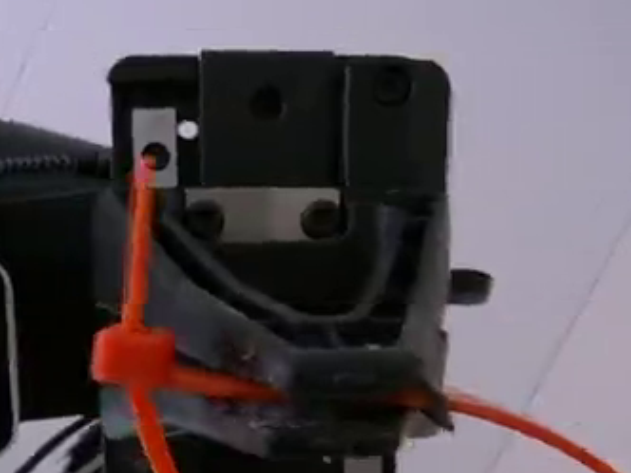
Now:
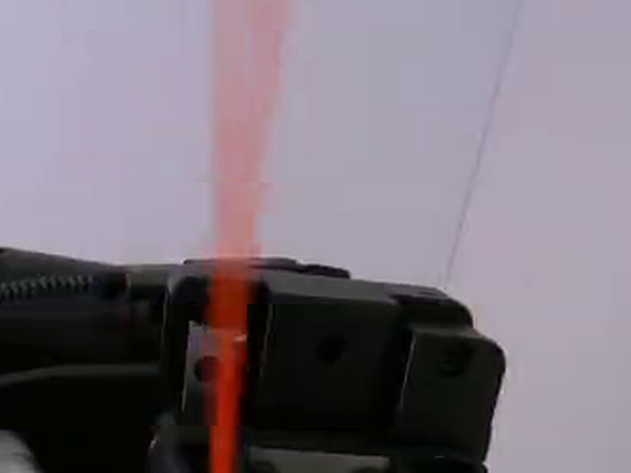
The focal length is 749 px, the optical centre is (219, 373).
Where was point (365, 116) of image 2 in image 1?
[490, 219]
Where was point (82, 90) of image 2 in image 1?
hidden
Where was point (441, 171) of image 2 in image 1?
[553, 291]
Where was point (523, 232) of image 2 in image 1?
out of view
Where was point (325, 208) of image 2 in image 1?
hidden
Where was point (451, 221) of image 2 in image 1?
[550, 342]
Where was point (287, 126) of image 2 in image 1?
hidden
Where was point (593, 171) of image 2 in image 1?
out of view
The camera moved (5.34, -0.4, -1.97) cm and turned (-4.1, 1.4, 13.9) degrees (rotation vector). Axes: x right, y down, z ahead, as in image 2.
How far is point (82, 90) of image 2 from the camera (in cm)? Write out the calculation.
In image 1: hidden, so can't triangulate
Depth: about 70.7 cm
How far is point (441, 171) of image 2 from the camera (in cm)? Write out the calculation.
In image 1: (553, 291)
Lens distortion: small
Without the rotation = (553, 291) rotated by (4.1, -1.4, -13.9) degrees = (500, 162)
Parallax in x = 500 - 441 = 59 px
Pixels from centre = 500 - 219 = 281 px
Depth = (focal length * move right - pixels from centre * move ahead) / parallax = (749 * 5.34 - 281 * (-1.97)) / 59 = (3999.66 - (-553.57)) / 59 = 4553.23 / 59 = 77.2 cm
